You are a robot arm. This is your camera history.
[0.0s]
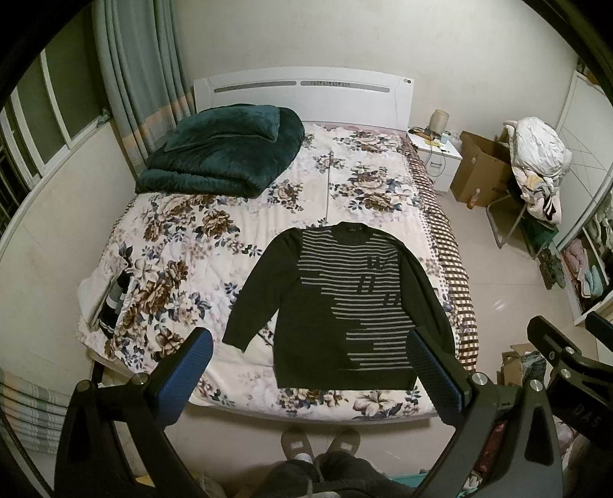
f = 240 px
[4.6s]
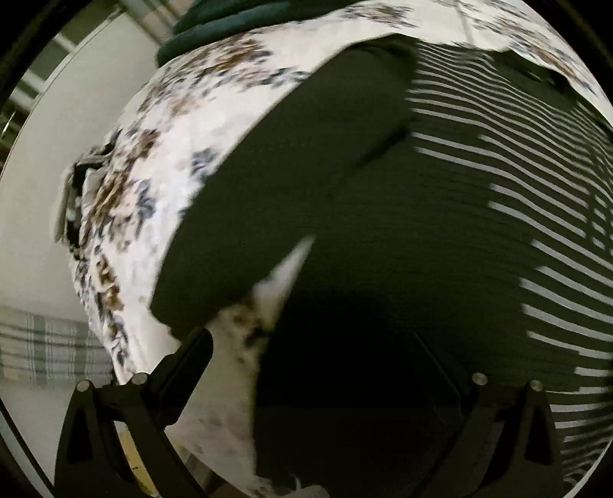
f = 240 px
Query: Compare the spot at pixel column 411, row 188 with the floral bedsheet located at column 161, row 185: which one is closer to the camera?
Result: the spot at pixel column 411, row 188
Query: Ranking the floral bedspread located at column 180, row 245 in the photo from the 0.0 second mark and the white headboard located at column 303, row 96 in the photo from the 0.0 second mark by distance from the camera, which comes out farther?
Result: the white headboard
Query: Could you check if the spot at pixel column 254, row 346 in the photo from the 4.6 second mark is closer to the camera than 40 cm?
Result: yep
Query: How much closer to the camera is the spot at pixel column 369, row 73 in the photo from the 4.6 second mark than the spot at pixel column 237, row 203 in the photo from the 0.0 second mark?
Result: 82.4 cm
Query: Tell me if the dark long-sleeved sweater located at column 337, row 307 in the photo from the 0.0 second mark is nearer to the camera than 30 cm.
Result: nope
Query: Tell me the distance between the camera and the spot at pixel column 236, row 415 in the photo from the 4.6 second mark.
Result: approx. 17.6 cm
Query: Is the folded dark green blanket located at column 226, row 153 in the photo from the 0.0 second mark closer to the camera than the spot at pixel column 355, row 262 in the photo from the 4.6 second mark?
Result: nope
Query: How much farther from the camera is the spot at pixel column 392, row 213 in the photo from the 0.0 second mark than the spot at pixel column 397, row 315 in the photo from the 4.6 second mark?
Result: 85.2 cm
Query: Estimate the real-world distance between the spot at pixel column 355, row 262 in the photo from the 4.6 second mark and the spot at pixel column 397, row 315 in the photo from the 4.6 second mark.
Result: approx. 4.7 cm
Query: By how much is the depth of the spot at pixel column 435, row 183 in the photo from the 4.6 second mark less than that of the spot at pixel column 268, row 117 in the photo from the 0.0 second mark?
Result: 102.3 cm
